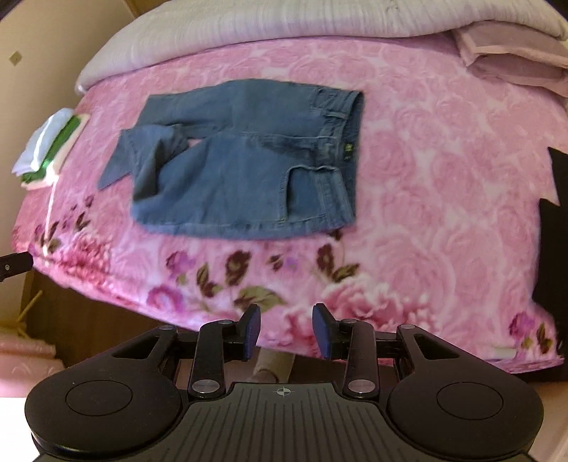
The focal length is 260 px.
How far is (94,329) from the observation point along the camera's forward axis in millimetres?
1133

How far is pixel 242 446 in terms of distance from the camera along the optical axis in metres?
0.041

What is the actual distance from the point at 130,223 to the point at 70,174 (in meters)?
0.433

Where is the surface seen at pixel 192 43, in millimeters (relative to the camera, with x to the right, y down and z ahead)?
(-311, -688, 664)

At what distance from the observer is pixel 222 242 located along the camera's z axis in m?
0.441

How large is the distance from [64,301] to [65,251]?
3.870 ft

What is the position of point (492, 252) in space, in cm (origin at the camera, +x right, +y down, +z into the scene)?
(36.2, 1.2, 35.2)

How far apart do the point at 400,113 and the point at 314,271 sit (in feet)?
1.315

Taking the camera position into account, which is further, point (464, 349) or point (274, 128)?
point (274, 128)

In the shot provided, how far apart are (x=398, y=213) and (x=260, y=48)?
2.151ft

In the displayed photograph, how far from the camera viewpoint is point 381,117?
0.490 metres

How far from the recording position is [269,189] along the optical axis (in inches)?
17.47

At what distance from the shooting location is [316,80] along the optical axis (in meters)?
0.561

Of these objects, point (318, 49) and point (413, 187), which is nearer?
point (413, 187)

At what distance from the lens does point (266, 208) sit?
0.434m

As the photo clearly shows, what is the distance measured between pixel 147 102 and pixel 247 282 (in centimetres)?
66.8

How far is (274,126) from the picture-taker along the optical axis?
19.94 inches

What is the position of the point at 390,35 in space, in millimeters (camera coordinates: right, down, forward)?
(323, -637, 562)

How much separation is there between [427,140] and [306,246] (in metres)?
0.339

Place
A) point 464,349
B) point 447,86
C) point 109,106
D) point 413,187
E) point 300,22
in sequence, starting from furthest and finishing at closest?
point 109,106 → point 300,22 → point 447,86 → point 413,187 → point 464,349

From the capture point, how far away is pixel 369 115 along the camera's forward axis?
496mm

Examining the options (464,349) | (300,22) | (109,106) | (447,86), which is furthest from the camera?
(109,106)

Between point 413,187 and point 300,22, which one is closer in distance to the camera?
point 413,187
